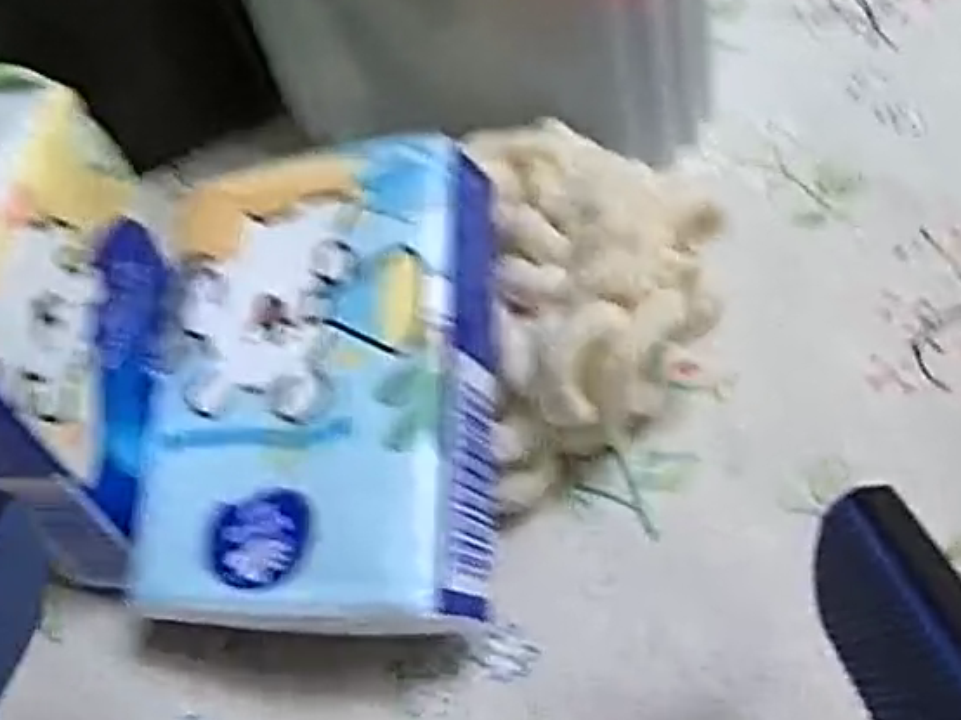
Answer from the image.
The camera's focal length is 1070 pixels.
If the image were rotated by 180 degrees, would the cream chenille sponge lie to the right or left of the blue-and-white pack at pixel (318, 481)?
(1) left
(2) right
1
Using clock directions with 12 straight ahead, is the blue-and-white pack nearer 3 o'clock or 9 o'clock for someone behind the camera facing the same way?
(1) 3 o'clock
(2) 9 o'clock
2
